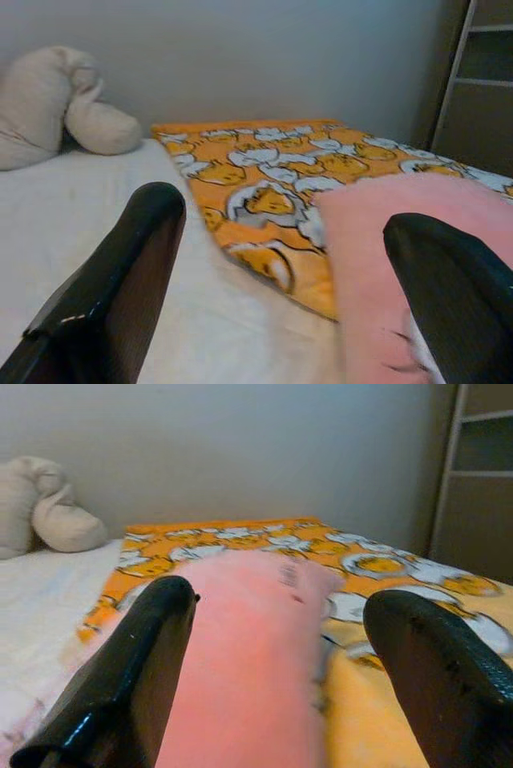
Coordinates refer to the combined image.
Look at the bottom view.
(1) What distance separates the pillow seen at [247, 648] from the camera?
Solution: 23 cm
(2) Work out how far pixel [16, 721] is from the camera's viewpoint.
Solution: 36 cm
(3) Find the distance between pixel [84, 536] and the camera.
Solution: 103 cm
